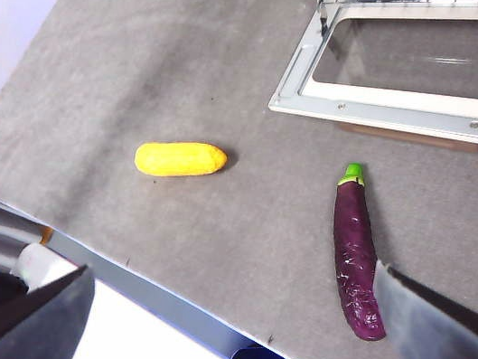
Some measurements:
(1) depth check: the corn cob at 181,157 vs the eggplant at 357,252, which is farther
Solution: the corn cob
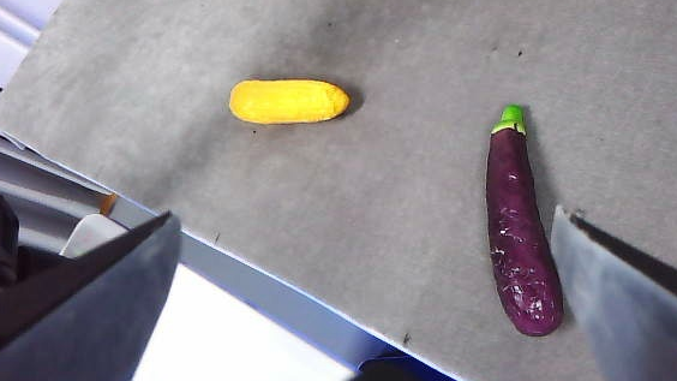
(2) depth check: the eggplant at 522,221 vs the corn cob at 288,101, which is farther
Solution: the corn cob
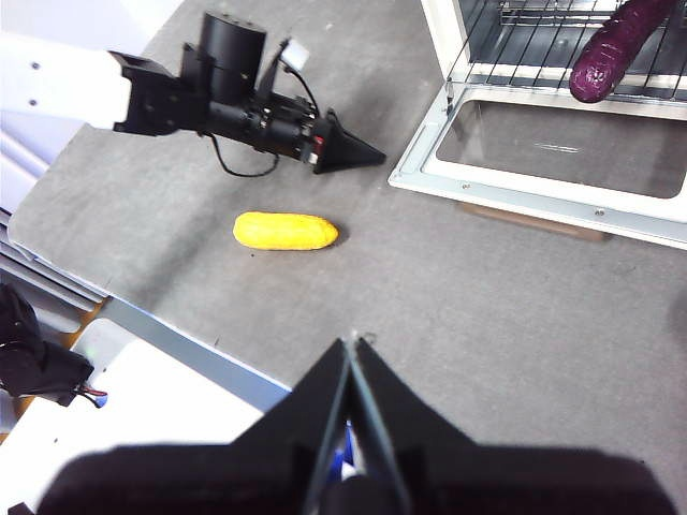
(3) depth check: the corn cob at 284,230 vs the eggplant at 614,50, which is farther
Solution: the corn cob
